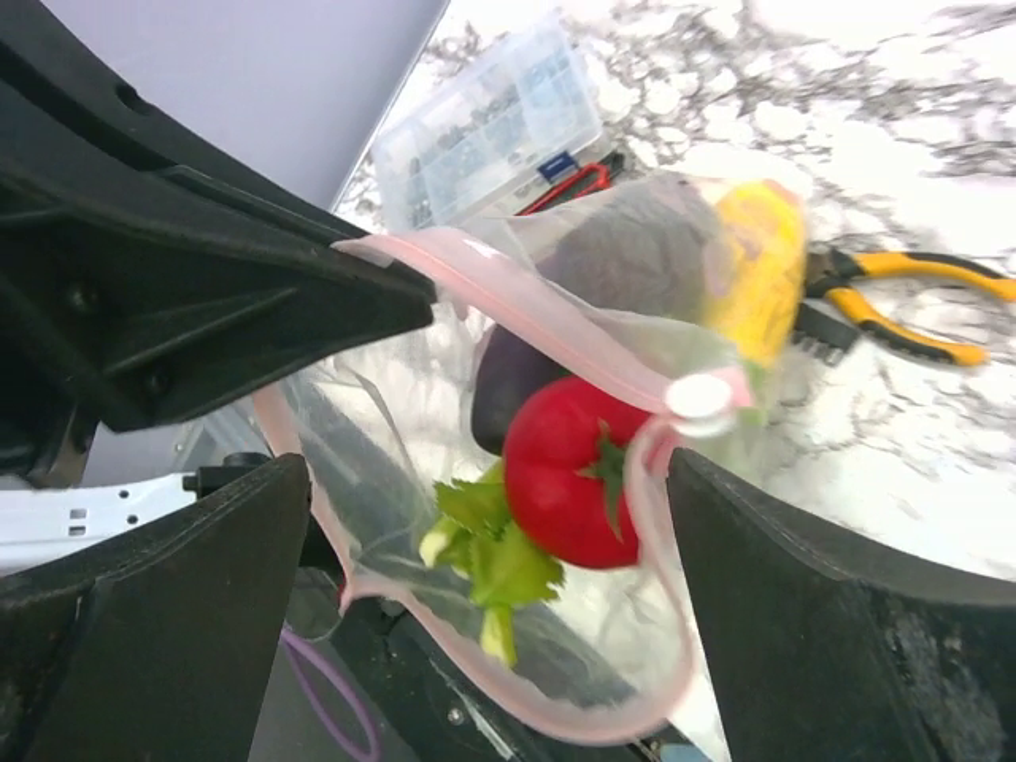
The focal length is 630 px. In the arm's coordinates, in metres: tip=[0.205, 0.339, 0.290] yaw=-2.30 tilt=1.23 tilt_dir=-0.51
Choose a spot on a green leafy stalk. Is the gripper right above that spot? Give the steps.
Green leafy stalk: pixel (484, 556)
Spot straight below the gripper: (635, 503)
Gap right in the image ≈ -0.065 m
Gap up in the image ≈ -0.017 m
Image right, in the arm's axes = (cos(yaw), sin(yaw)) = (cos(-2.30), sin(-2.30)) = (-0.666, -0.746)
Image up, in the arm's axes = (-sin(yaw), cos(yaw)) = (0.746, -0.666)
Move = gap right * image right + gap up * image up = -0.065 * (-0.666, -0.746) + (-0.017) * (0.746, -0.666) = (0.031, 0.060) m
New position = tip + move = (0.205, 0.339) + (0.031, 0.060) = (0.236, 0.399) m
Distance to move = sqrt(0.031^2 + 0.060^2) = 0.068 m
Lined up (within 0.02 m)? 0.068 >= 0.02, so no
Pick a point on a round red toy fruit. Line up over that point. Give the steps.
Round red toy fruit: pixel (572, 469)
Spot straight below the gripper: (635, 503)
Gap right in the image ≈ -0.022 m
Gap up in the image ≈ 0.014 m
Image right, in the arm's axes = (cos(yaw), sin(yaw)) = (cos(-2.30), sin(-2.30)) = (-0.666, -0.746)
Image up, in the arm's axes = (-sin(yaw), cos(yaw)) = (0.746, -0.666)
Move = gap right * image right + gap up * image up = -0.022 * (-0.666, -0.746) + 0.014 * (0.746, -0.666) = (0.025, 0.007) m
New position = tip + move = (0.205, 0.339) + (0.025, 0.007) = (0.230, 0.346) m
Distance to move = sqrt(0.025^2 + 0.007^2) = 0.026 m
Already lined up (within 0.02 m)? 0.026 >= 0.02, so no
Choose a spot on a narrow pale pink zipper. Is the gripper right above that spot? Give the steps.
Narrow pale pink zipper: pixel (523, 302)
Spot straight below the gripper: (635, 503)
Gap right in the image ≈ 0.009 m (as if seen from straight overhead; perspective puts the point's pixel left of the landing spot)
Gap up in the image ≈ 0.042 m
Image right, in the arm's axes = (cos(yaw), sin(yaw)) = (cos(-2.30), sin(-2.30)) = (-0.666, -0.746)
Image up, in the arm's axes = (-sin(yaw), cos(yaw)) = (0.746, -0.666)
Move = gap right * image right + gap up * image up = 0.009 * (-0.666, -0.746) + 0.042 * (0.746, -0.666) = (0.025, -0.035) m
New position = tip + move = (0.205, 0.339) + (0.025, -0.035) = (0.230, 0.304) m
Distance to move = sqrt(0.025^2 + (-0.035)^2) = 0.043 m
Lined up (within 0.02 m)? 0.043 >= 0.02, so no
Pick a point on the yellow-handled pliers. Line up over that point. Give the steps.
Yellow-handled pliers: pixel (872, 318)
Spot straight below the gripper: (635, 503)
Gap right in the image ≈ 0.086 m
Gap up in the image ≈ 0.111 m
Image right, in the arm's axes = (cos(yaw), sin(yaw)) = (cos(-2.30), sin(-2.30)) = (-0.666, -0.746)
Image up, in the arm's axes = (-sin(yaw), cos(yaw)) = (0.746, -0.666)
Move = gap right * image right + gap up * image up = 0.086 * (-0.666, -0.746) + 0.111 * (0.746, -0.666) = (0.026, -0.138) m
New position = tip + move = (0.205, 0.339) + (0.026, -0.138) = (0.231, 0.201) m
Distance to move = sqrt(0.026^2 + (-0.138)^2) = 0.140 m
Already lined up (within 0.02 m)? 0.140 >= 0.02, so no
